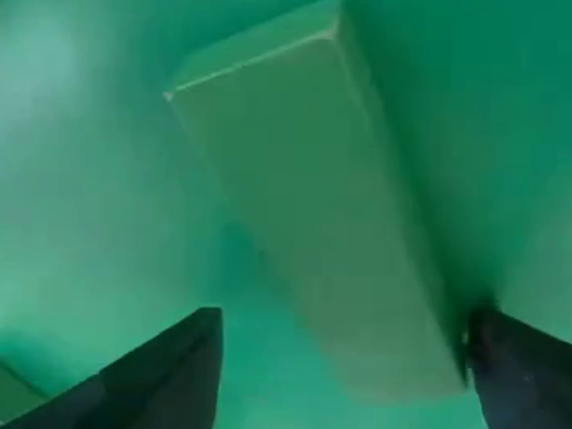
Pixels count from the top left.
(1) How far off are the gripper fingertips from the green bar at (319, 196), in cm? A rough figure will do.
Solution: 4 centimetres
